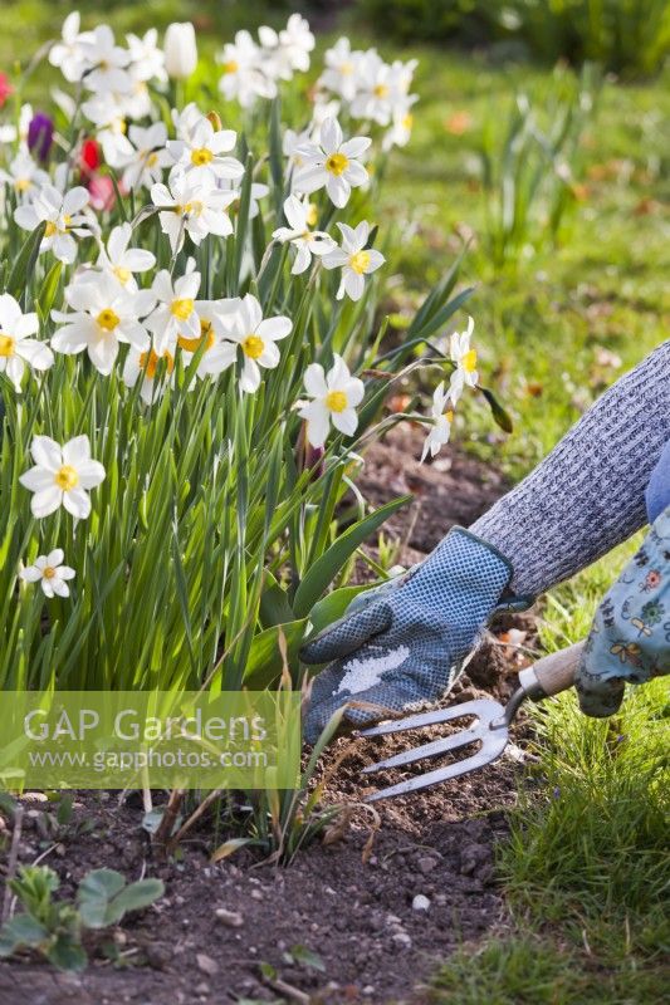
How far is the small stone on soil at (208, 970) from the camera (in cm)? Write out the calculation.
Edges: (199, 952), (208, 991)
Real span ≈ 2.6 cm
Span in the image = √((208 − 199)² + (991 − 952)²) = 40 px
Focal length ≈ 4200 px
Distance from the camera = focal length × real span ÷ span in the image = 4200 × 2.6 ÷ 40 = 273.0 cm
